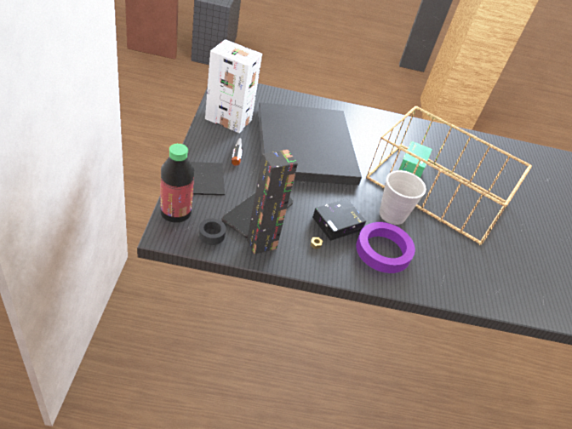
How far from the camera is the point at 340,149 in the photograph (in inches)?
46.26

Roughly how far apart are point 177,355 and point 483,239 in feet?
3.441

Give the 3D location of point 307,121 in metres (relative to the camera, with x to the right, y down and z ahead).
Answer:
(0.051, -0.218, 1.231)

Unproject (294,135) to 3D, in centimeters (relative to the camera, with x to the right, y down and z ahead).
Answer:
(1.8, -17.6, 118.1)

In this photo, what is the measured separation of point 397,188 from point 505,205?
20.8cm

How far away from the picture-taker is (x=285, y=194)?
86.5cm

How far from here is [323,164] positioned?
112.6 centimetres

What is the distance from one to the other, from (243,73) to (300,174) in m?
0.240

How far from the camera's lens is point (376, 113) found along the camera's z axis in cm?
135.3

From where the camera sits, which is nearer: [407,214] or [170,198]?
[170,198]

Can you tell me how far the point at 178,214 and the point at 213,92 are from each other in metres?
0.333

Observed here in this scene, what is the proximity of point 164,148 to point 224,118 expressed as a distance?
1271 mm

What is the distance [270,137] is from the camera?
1161mm

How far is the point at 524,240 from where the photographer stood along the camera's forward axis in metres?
1.104

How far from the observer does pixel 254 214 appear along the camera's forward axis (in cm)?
91.0

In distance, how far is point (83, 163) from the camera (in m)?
1.291

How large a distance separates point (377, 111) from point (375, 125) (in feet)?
0.225

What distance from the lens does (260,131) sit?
119.2cm

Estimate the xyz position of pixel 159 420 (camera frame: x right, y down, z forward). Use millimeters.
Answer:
(-365, 594, 1529)
